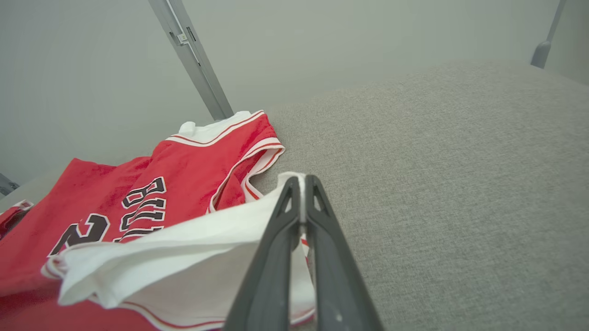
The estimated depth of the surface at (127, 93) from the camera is 0.668 meters.
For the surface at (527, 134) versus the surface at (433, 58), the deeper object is the surface at (433, 58).
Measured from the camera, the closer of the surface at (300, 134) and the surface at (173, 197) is the surface at (173, 197).
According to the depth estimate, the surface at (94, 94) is 0.664 meters from the camera.
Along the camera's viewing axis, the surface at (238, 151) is 0.270 meters out.
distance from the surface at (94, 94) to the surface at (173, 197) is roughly 0.677 meters
